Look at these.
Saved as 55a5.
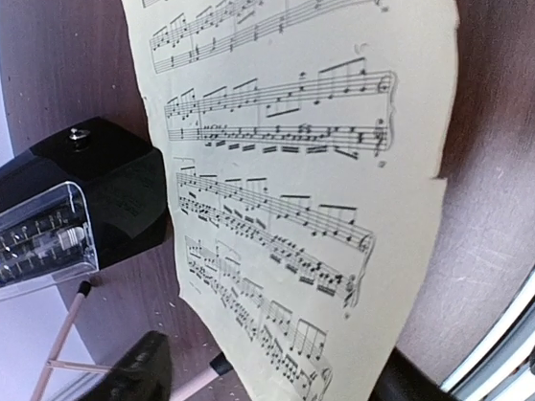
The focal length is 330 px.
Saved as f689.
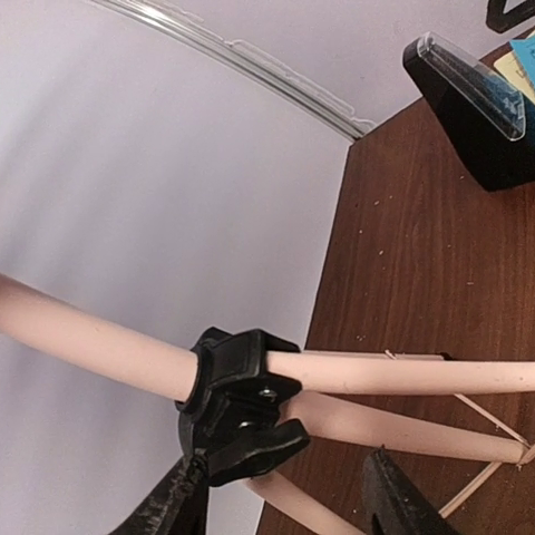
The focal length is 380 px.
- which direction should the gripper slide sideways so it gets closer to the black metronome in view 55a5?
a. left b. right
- a
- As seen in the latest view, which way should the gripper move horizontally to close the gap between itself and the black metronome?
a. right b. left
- a
